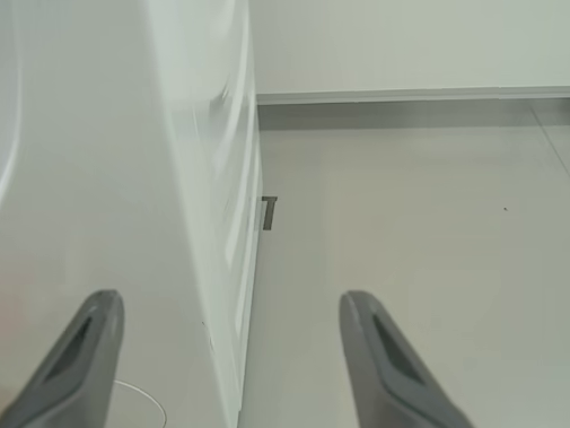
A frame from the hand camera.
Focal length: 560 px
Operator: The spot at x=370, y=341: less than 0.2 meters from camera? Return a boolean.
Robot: True
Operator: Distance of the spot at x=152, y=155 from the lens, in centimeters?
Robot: Estimated at 27.9 centimeters.
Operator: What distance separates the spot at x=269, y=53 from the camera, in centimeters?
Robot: Around 84.4 centimeters.
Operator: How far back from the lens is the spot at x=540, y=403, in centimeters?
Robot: Close to 53.6 centimeters.
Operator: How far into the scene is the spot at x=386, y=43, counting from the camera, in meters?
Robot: It's roughly 0.836 meters from the lens.
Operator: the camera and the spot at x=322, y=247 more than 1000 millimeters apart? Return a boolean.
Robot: False
